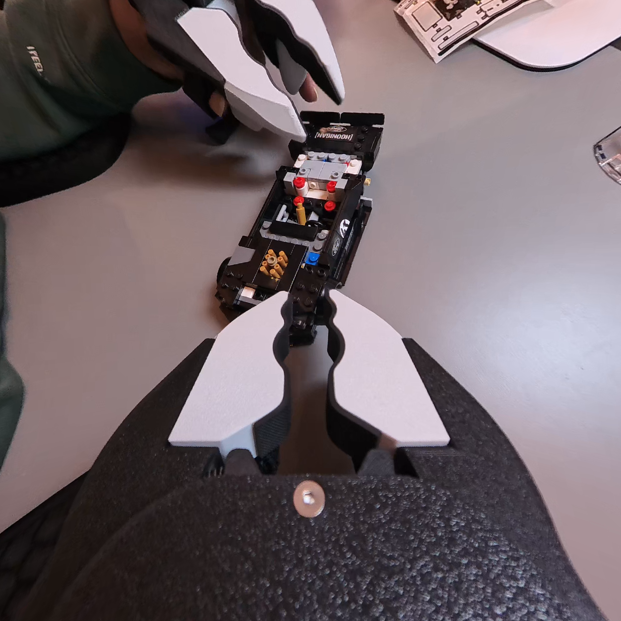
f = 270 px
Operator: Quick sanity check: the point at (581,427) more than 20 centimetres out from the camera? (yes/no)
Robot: No
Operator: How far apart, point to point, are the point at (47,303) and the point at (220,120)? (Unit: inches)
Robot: 9.0 inches
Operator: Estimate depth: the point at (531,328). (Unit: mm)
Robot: 147 millimetres
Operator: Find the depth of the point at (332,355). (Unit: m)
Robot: 0.109 metres
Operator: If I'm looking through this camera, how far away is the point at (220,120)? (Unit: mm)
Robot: 263 millimetres
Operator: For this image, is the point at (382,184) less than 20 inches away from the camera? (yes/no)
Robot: Yes
